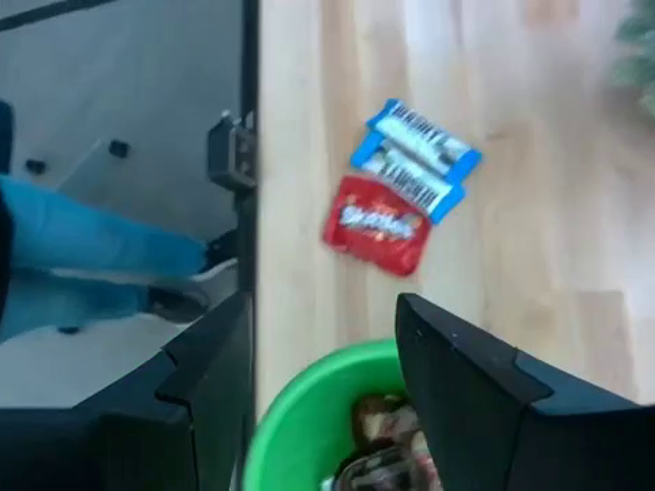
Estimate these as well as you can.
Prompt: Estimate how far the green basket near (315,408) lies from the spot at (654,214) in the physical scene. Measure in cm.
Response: 26.8 cm

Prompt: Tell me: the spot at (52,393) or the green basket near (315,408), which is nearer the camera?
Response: the green basket near (315,408)

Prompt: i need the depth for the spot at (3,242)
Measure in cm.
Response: 66.0 cm

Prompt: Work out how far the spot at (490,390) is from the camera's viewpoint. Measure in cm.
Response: 7.0 cm

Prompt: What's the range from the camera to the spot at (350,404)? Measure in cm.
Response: 31.5 cm

